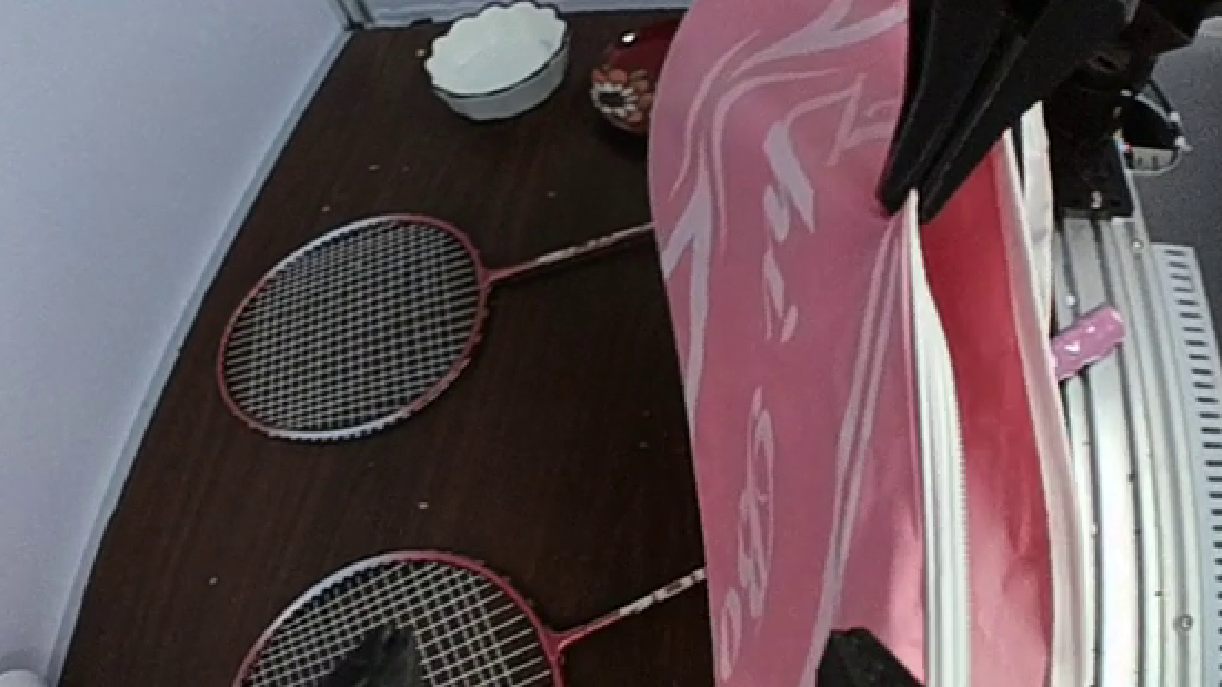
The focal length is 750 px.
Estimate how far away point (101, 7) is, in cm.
50.6
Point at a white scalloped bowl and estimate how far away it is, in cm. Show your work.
Position in the image: (496, 65)
Edge pixels: (433, 88), (567, 35)
Size in the image = √((567 - 433)² + (88 - 35)²) = 144 px
Physical size ≈ 13.1 cm
Distance from the camera = focal length · physical size / size in the image = 750 · 13.1 / 144 = 68.2 cm
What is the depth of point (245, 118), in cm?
70.2
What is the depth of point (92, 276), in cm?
52.8
